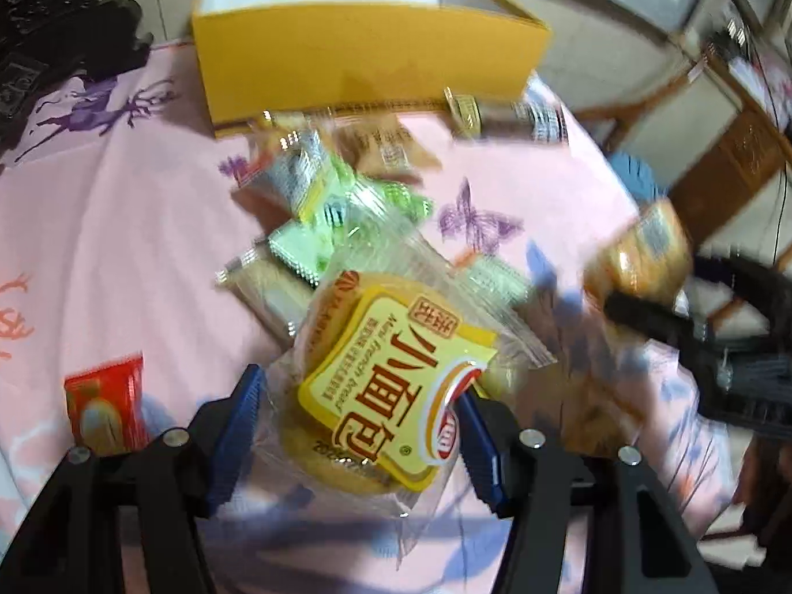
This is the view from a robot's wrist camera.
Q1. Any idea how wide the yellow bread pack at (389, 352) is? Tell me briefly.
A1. Roughly 4.3 cm.

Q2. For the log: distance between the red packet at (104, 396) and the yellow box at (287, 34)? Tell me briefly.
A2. Estimated: 27.2 cm.

